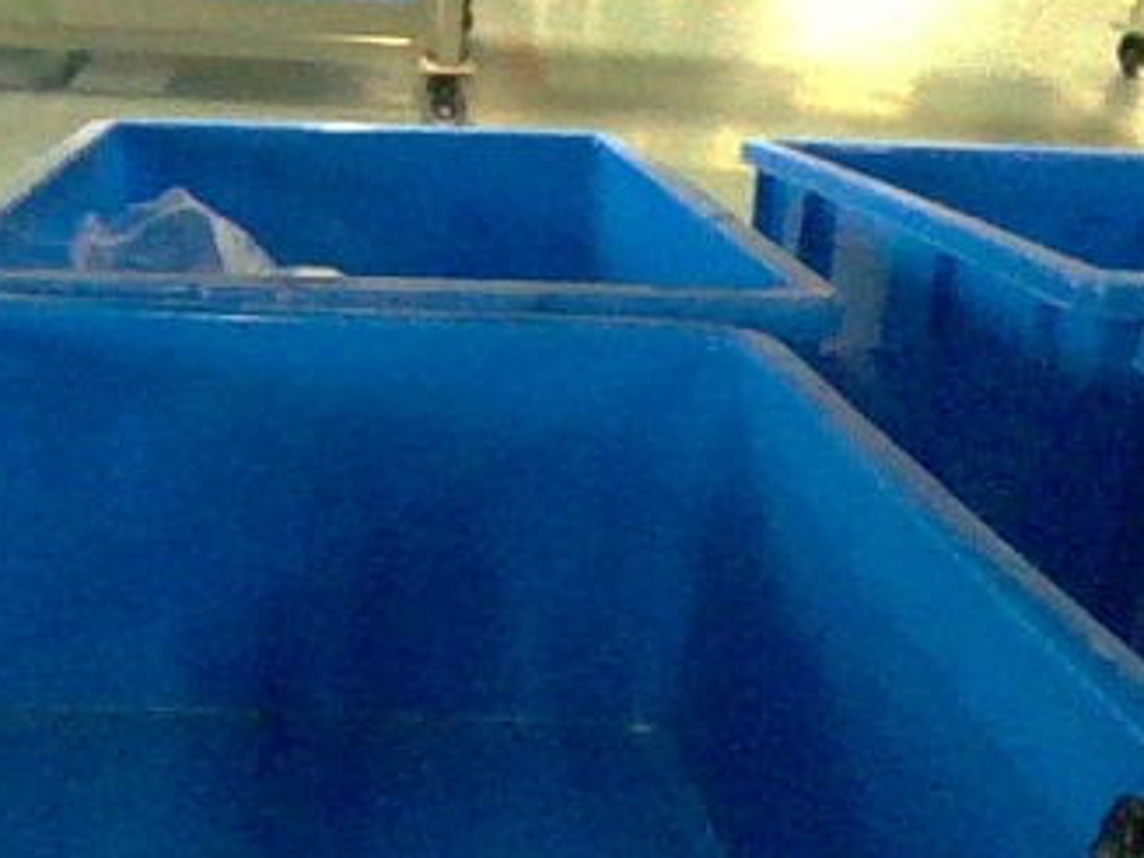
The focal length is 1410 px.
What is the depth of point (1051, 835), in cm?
26.9
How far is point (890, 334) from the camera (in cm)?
73.1
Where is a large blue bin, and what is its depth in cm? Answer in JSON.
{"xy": [418, 243], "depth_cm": 96.0}
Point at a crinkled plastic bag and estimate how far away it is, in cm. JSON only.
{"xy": [169, 236], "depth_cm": 73.0}
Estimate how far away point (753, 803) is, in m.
0.439
